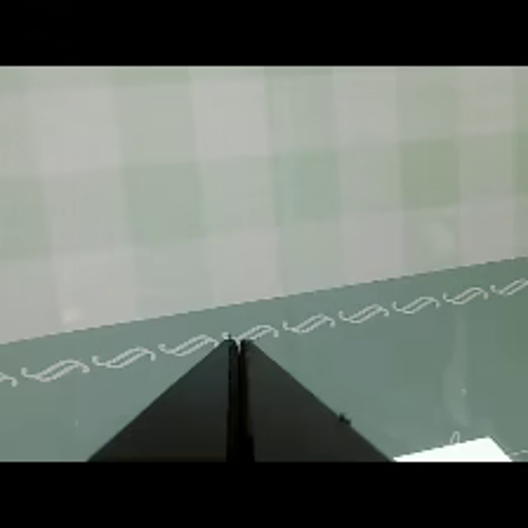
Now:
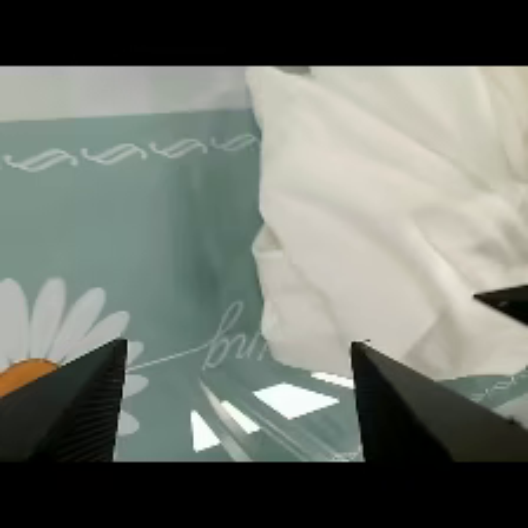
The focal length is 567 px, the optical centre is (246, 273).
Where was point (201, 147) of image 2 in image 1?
[333, 320]
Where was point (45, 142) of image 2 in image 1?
[195, 330]
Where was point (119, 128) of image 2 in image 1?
[258, 311]
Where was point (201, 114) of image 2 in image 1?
[333, 291]
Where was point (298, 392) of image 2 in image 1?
out of view
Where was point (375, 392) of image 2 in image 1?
on the gripper
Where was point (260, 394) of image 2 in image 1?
out of view
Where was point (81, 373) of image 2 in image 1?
on the gripper
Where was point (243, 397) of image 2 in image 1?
out of view
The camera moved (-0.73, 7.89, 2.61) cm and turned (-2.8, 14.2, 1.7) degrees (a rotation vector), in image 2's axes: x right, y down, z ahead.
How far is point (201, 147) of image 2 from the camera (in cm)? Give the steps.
Same point in image 1: (333, 320)
Lens distortion: small
With the camera's turn undone = (333, 320) rotated by (2.8, -14.2, -1.7) degrees = (193, 291)
Disparity in y = 291 - 147 = 144 px
Pixels from centre = 291 - 273 = 18 px
Depth = (focal length × move down - pixels from centre × move ahead) / disparity = (567 × 7.89 - 18 × 2.61) / 144 = (4473.63 - 46.98) / 144 = 4426.65 / 144 = 30.7 cm
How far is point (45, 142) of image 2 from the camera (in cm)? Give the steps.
Same point in image 1: (195, 330)
Lens distortion: small
With the camera's turn undone = (195, 330) rotated by (2.8, -14.2, -1.7) degrees = (49, 308)
Disparity in y = 308 - 142 = 166 px
Pixels from centre = 308 - 273 = 35 px
Depth = (focal length × move down - pixels from centre × move ahead) / disparity = (567 × 7.89 - 35 × 2.61) / 166 = (4473.63 - 91.35) / 166 = 4382.28 / 166 = 26.4 cm
